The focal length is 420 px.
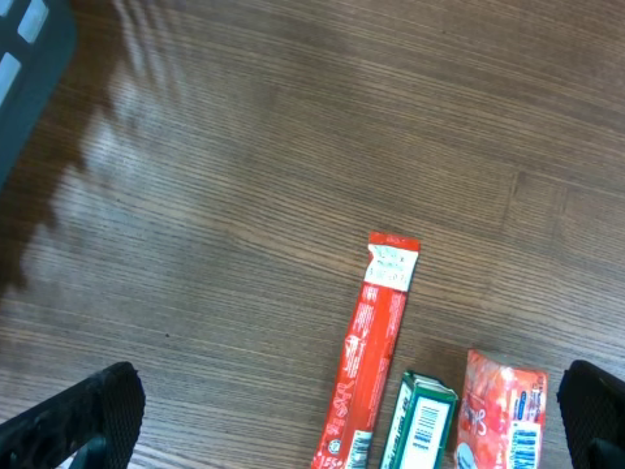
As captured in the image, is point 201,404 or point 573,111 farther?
point 573,111

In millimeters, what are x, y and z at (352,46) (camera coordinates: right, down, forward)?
(26, -121, 269)

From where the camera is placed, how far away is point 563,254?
0.262 metres

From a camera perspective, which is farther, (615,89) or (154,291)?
(615,89)

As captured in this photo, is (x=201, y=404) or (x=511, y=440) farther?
(x=201, y=404)

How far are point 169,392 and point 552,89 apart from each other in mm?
310

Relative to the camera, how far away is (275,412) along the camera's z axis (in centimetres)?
24.8

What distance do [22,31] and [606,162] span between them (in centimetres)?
35.2

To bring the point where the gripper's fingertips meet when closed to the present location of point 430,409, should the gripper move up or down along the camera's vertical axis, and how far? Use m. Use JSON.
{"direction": "down", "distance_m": 0.059}

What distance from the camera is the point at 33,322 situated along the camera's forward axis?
249 millimetres

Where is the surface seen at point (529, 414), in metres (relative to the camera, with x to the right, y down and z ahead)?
(0.108, 0.090, 0.200)

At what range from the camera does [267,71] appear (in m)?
0.266

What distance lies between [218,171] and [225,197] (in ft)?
0.054

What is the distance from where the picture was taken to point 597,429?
0.077 meters

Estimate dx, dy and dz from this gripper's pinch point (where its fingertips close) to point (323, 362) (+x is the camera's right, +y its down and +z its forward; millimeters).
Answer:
(-1, 42, 157)

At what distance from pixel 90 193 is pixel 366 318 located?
6.90 inches

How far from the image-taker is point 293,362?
9.88 inches

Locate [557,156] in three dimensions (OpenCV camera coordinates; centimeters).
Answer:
(16.5, -5.2, 26.8)

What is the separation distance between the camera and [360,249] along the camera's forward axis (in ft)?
0.847

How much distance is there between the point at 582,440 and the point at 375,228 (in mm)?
185

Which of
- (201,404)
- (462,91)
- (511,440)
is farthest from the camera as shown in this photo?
(462,91)

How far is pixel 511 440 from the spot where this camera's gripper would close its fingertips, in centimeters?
15.4

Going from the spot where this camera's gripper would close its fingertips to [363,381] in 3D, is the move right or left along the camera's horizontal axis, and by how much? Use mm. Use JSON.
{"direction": "right", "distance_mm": 21}

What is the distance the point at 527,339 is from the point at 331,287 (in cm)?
13.1

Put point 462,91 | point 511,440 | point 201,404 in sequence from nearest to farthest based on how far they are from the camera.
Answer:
point 511,440
point 201,404
point 462,91

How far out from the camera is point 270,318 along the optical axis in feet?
0.829

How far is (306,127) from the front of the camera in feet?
0.865
